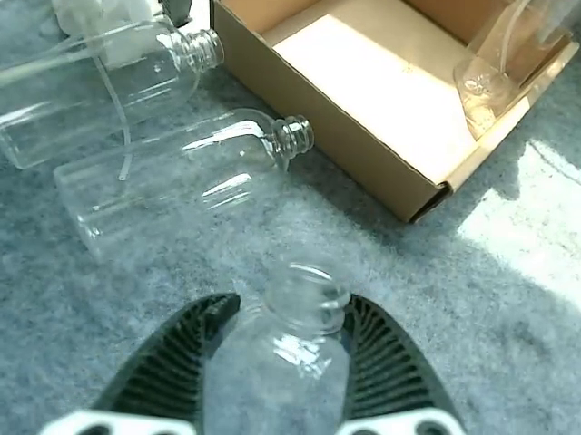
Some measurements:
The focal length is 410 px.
The estimated depth of the spot at pixel x=413, y=272 from the camera is 20 cm.
The estimated distance from the spot at pixel x=457, y=367 to the spot at pixel x=544, y=221 is 10 cm.
The distance from the camera to the spot at pixel x=4, y=111 comes out to 20 cm.
Between the spot at pixel x=457, y=367 and the spot at pixel x=495, y=177, the one more in the foreground is the spot at pixel x=457, y=367.
